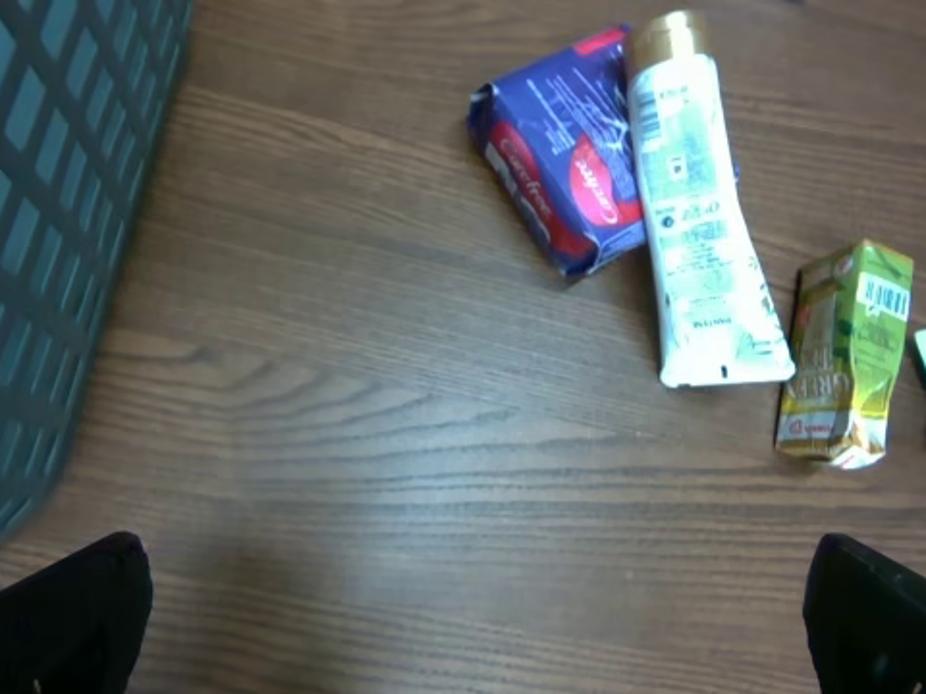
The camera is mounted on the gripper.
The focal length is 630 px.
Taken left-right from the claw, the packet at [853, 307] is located twenty-three centimetres right.
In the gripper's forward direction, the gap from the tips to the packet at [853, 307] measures twenty-eight centimetres.
